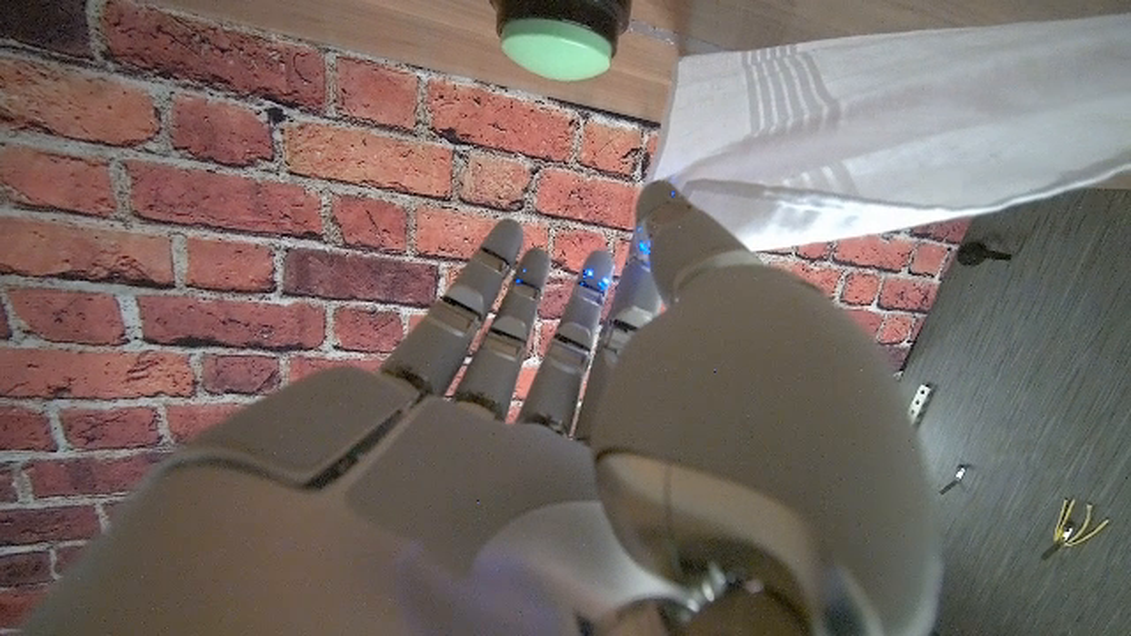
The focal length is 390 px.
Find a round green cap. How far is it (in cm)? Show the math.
Pixel: (557, 37)
Edge pixels: (504, 45), (612, 55)
Size in pixels = √((612 − 504)² + (55 − 45)²) = 108 px
Physical size ≈ 6.6 cm
Depth = focal length × physical size ÷ size in pixels = 390 × 6.6 ÷ 108 = 23.8 cm
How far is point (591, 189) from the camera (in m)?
0.562
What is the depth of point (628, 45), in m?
0.303
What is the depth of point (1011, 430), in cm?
138.3
